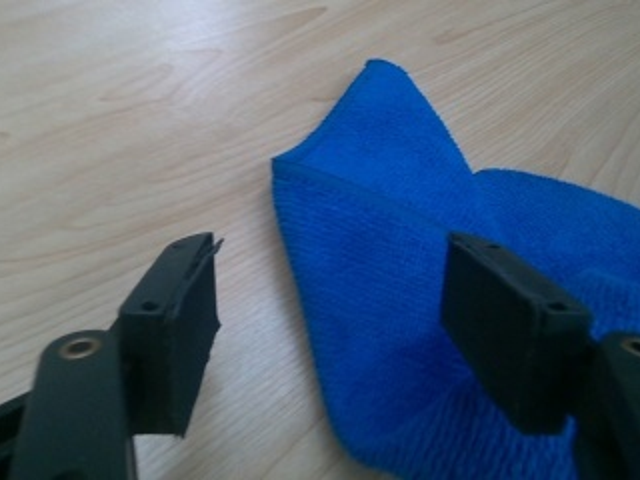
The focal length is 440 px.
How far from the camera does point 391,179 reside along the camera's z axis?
0.165 meters

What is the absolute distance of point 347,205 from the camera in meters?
0.133

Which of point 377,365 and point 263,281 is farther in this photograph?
point 263,281

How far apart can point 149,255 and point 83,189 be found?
0.037 m

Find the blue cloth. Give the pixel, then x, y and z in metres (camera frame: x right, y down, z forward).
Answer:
(401,301), at (0.022, 0.017, 0.122)

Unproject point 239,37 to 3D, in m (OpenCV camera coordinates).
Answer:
(-0.040, -0.100, 0.211)

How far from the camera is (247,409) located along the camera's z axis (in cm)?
12.6

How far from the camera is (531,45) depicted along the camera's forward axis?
0.859ft

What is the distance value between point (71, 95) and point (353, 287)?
141 millimetres

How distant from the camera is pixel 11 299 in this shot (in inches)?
4.93

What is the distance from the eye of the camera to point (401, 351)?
114 millimetres

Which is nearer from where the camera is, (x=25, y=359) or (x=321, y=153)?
(x=25, y=359)

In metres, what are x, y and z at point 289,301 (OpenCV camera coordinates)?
(-0.011, 0.021, 0.146)

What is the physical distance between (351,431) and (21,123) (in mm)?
162

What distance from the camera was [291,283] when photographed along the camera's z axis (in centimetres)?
15.0

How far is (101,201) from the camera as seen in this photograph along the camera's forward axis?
14.9cm
